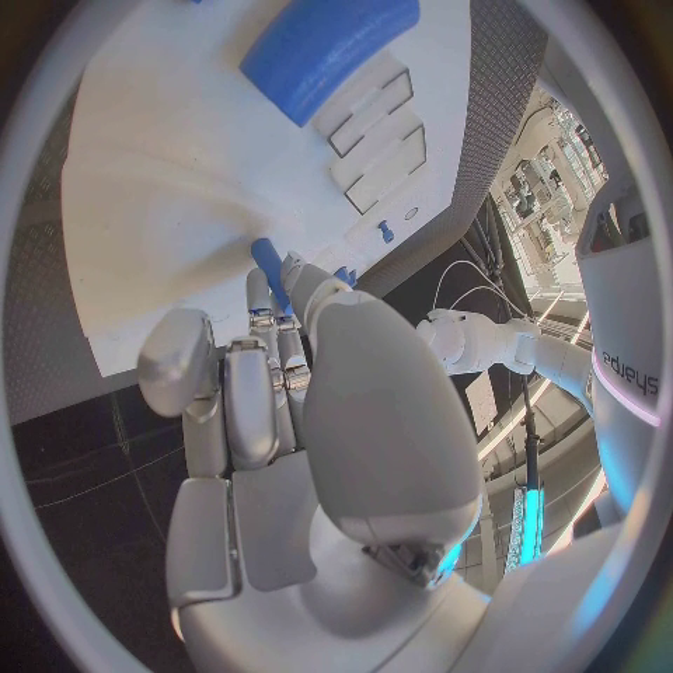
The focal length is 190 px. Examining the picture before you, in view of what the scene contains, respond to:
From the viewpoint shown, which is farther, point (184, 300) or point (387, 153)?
point (184, 300)

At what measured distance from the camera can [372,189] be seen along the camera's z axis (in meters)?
0.127

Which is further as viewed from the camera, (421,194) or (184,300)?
(421,194)

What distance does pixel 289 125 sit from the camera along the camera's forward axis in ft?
0.241

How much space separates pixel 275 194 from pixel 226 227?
0.038 metres

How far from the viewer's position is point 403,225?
0.248 meters

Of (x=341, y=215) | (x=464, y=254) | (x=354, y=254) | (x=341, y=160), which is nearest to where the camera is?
(x=341, y=160)

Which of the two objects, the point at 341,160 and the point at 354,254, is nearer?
the point at 341,160

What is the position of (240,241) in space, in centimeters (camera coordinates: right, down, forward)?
(-6.8, -5.7, 12.8)

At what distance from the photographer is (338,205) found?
0.152 metres

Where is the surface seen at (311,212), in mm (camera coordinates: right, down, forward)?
(-15, -82, 143)

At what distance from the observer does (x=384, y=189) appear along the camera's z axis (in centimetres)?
13.5

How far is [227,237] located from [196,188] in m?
0.043

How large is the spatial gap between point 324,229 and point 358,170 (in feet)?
0.230

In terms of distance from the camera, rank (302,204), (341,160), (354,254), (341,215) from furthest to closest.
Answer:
(354,254), (341,215), (302,204), (341,160)

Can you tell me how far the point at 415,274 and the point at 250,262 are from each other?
28.68 inches

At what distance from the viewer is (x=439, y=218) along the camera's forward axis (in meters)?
0.304

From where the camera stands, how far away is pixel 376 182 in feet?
0.404

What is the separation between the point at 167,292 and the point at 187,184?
83 millimetres

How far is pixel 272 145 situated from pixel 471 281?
2.810 feet

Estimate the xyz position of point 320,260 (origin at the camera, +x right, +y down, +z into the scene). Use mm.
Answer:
(-11, -73, 220)

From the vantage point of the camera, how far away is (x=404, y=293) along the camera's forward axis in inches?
29.74

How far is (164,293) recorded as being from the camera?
0.117 meters
